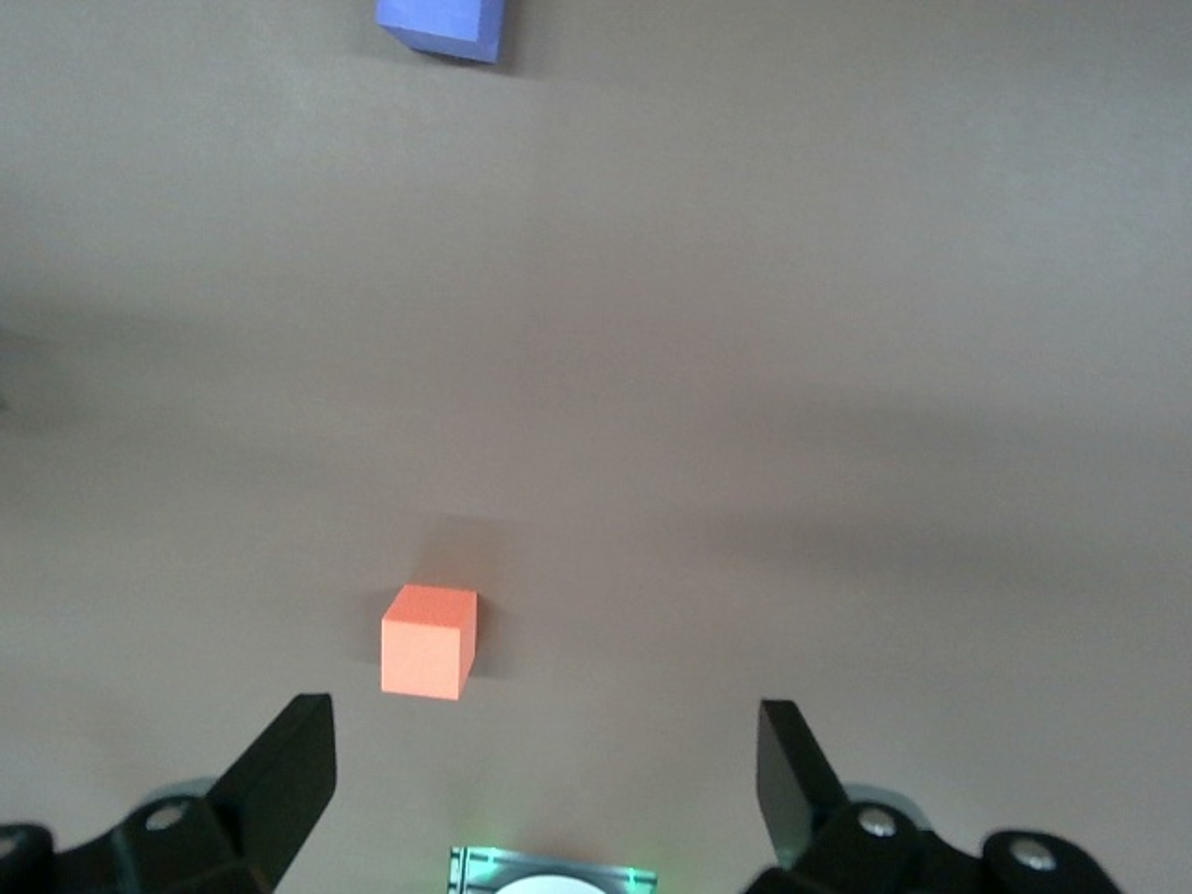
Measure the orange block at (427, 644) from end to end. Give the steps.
Actual span ≈ 8.4 cm
Edge pixels: (422, 696), (433, 587)
Span in the image = √((433 − 422)² + (696 − 587)²) = 110 px
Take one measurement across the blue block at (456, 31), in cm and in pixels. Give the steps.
Actual span ≈ 6.6 cm
Edge pixels: (388, 31), (500, 31)
Span in the image = 500 − 388 = 112 px
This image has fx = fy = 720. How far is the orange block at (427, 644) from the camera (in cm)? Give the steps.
Distance = focal length × actual span ÷ span in the image = 720 × 8.4 ÷ 110 = 55.0 cm
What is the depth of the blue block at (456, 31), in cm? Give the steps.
Distance = focal length × actual span ÷ span in the image = 720 × 6.6 ÷ 112 = 42.4 cm
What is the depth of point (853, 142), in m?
0.48
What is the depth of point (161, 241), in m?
0.52
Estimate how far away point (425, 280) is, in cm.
51.6
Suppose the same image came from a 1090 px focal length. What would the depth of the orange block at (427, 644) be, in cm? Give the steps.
Distance = focal length × actual span ÷ span in the image = 1090 × 8.4 ÷ 110 = 83.2 cm
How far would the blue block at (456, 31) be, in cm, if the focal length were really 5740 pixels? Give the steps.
Distance = focal length × actual span ÷ span in the image = 5740 × 6.6 ÷ 112 = 338.2 cm
